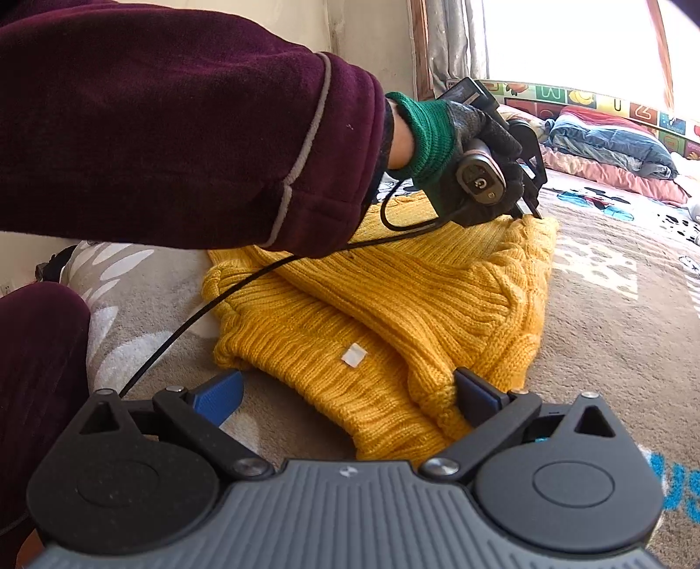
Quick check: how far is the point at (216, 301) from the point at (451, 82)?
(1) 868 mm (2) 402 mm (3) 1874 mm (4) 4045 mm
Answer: 3
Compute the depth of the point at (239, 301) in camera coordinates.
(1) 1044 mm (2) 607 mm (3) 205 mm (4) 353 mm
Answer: 3
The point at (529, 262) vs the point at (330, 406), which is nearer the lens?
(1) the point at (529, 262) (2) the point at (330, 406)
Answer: 2
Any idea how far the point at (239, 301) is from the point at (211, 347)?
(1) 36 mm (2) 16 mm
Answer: 1
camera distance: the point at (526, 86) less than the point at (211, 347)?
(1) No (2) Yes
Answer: 1
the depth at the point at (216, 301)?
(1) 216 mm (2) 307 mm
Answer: 1
